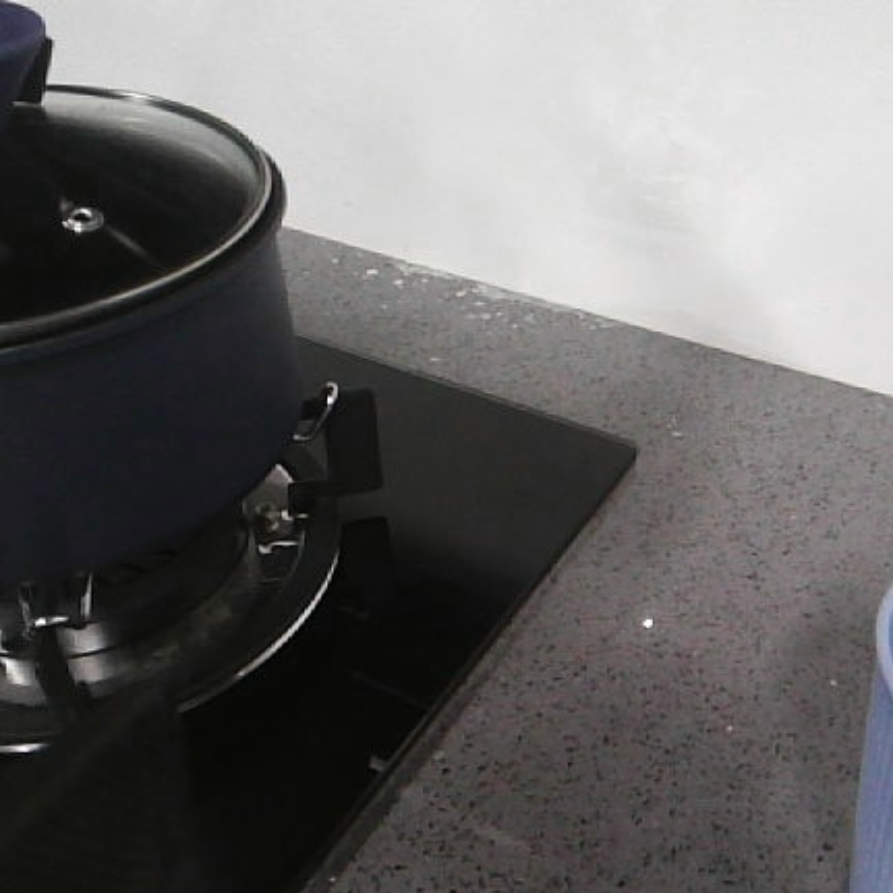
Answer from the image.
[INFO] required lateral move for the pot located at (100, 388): left
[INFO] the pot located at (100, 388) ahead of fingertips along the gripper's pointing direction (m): 0.156
